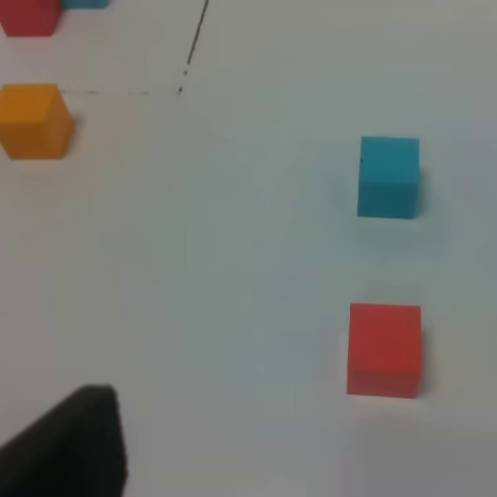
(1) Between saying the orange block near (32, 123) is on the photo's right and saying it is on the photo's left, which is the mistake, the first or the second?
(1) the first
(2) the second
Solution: 1
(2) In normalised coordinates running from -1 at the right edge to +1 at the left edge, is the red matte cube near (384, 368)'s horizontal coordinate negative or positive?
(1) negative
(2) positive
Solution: 1
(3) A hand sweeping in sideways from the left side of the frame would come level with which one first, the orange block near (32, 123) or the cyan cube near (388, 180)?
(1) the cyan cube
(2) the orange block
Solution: 2
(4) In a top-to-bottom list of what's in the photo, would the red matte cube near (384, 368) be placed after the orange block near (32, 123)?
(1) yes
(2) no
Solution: 1
